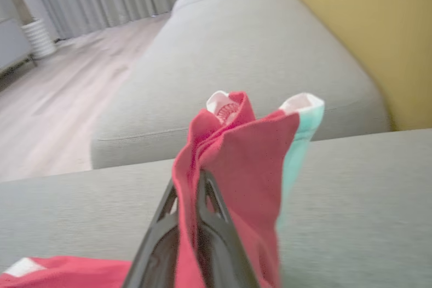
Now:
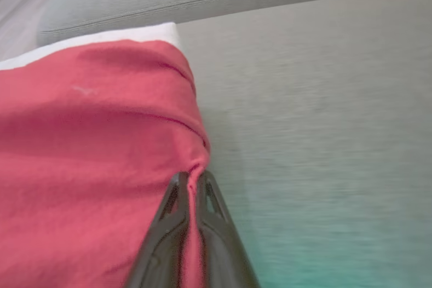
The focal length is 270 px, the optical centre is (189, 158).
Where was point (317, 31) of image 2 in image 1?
[330, 194]
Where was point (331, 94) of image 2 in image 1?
[342, 272]
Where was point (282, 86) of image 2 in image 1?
[301, 258]
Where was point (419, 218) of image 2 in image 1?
out of view
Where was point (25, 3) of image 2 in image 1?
[74, 82]
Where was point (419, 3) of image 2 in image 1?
[419, 165]
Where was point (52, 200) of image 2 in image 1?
out of view
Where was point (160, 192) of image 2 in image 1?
out of view
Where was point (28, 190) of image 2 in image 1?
out of view
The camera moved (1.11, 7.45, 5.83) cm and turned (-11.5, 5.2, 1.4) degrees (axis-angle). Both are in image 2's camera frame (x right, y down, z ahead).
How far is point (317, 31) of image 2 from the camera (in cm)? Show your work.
In image 1: (330, 194)
Lens distortion: small
With the camera's turn undone = (330, 194) rotated by (11.5, -5.2, -1.4) degrees = (300, 136)
Parallax in y = 136 - 31 = 105 px
Pixels from centre = 136 - 158 = -22 px
Depth = (focal length * move down - pixels from centre * move ahead) / parallax = (270 * 7.45 - (-22) * 5.83) / 105 = (2011.5 - (-128.26)) / 105 = 2139.76 / 105 = 20.4 cm
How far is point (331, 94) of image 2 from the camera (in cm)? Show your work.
In image 1: (342, 272)
Lens distortion: small
With the camera's turn undone = (342, 272) rotated by (11.5, -5.2, -1.4) degrees = (305, 206)
Parallax in y = 206 - 94 = 112 px
Pixels from centre = 206 - 158 = 48 px
Depth = (focal length * move down - pixels from centre * move ahead) / parallax = (270 * 7.45 - 48 * 5.83) / 112 = (2011.5 - 279.84) / 112 = 1731.66 / 112 = 15.5 cm
